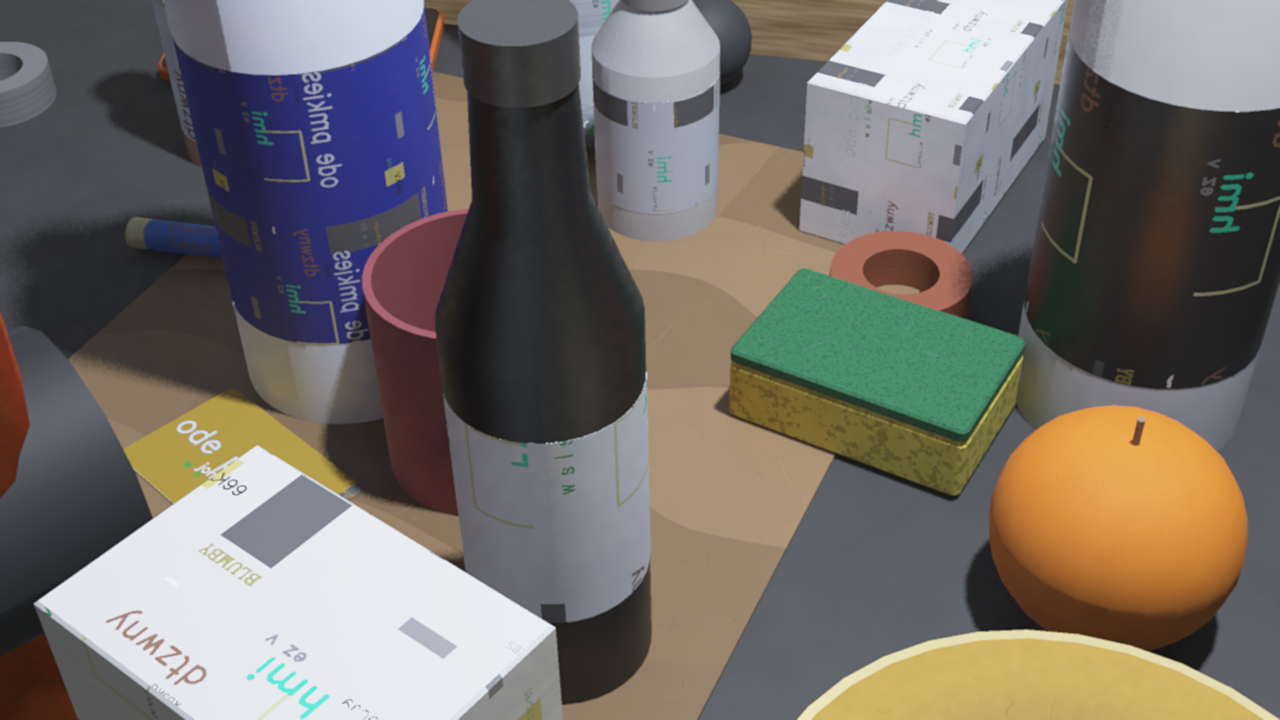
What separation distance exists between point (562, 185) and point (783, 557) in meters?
0.208

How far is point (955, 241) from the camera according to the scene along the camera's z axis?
0.692 metres

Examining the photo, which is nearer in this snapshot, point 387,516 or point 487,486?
point 487,486

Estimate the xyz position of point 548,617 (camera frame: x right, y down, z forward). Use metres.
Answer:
(-0.028, 0.079, 0.495)

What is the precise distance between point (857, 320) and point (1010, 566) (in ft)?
0.448

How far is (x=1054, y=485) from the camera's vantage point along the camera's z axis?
0.503 m

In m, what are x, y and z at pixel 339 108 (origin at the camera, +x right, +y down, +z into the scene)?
(-0.102, -0.085, 0.544)

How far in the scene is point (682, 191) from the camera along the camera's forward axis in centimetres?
70.7

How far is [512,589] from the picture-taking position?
0.490 meters

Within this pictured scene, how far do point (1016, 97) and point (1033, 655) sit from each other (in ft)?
1.047

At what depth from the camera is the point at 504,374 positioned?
1.425 ft

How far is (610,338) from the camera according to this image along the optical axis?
0.439 metres

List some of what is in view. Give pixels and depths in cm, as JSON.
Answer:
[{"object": "sponge", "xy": [876, 378], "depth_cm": 59.3}]

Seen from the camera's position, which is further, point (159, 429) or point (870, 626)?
point (159, 429)

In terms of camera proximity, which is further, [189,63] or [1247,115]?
[189,63]

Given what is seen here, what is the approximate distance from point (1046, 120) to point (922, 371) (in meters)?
0.232

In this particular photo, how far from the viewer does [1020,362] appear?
612 mm

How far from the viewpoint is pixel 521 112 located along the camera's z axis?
15.70 inches
